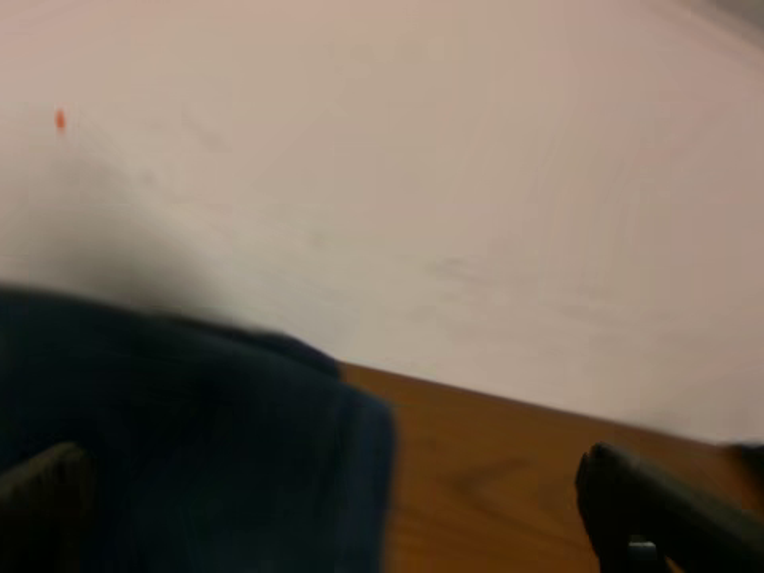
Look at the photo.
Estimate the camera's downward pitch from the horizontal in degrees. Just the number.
40

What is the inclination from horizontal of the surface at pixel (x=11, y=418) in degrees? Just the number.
21

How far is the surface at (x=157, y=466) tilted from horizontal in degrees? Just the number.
15

